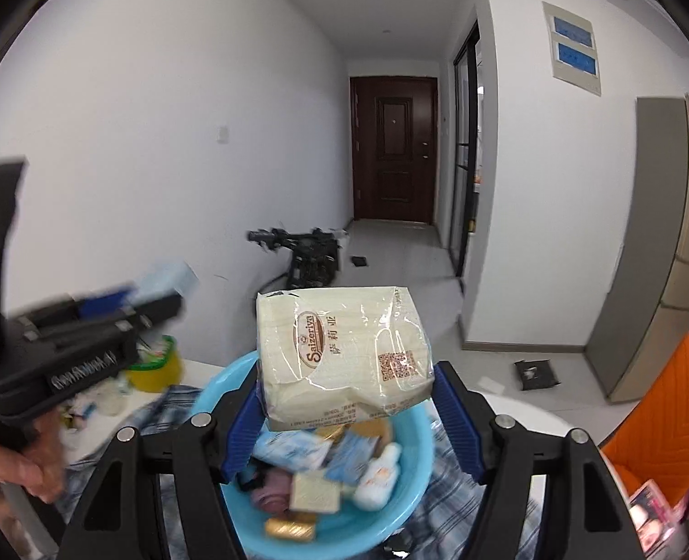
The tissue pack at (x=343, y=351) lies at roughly 11.3 centimeters from the camera.
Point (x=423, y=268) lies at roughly 267.9 centimeters from the camera.
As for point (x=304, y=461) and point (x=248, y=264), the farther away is point (x=248, y=264).
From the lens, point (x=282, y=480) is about 29.6 centimeters away.
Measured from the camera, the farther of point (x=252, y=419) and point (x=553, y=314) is point (x=553, y=314).
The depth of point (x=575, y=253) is 116.5 centimeters.
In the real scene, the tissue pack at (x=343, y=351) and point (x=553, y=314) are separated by 180.3 centimeters, point to point.
